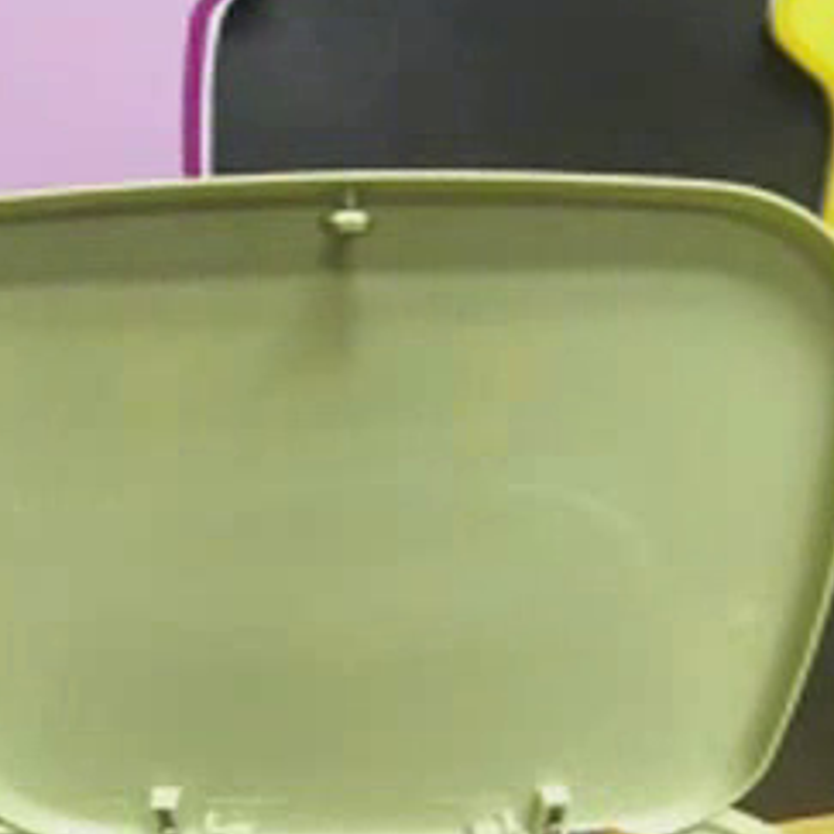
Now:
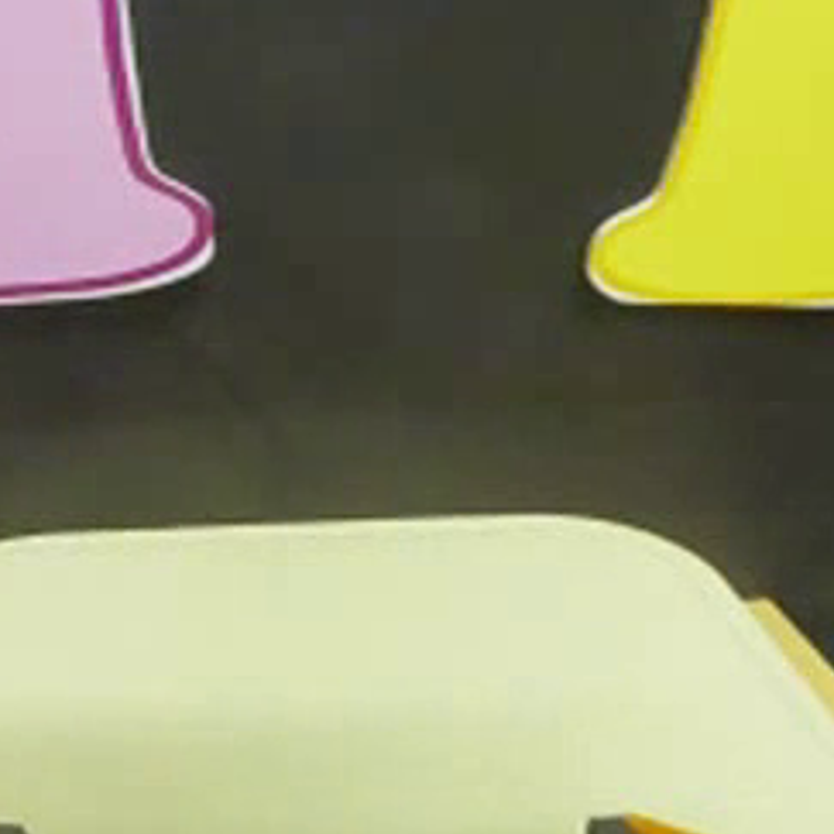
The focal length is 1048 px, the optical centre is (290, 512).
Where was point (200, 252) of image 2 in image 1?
hidden
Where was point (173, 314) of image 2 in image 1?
hidden
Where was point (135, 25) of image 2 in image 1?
hidden
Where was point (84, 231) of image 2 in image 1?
hidden
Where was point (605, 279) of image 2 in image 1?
hidden
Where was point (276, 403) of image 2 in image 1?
hidden
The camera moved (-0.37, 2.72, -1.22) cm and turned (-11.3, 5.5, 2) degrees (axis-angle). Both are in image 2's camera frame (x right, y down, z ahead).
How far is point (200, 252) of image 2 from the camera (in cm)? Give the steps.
Same point in image 1: hidden, so can't triangulate
Estimated depth ~ 39.2 cm
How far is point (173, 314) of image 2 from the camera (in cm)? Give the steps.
Same point in image 1: hidden, so can't triangulate
Estimated depth ~ 41.4 cm
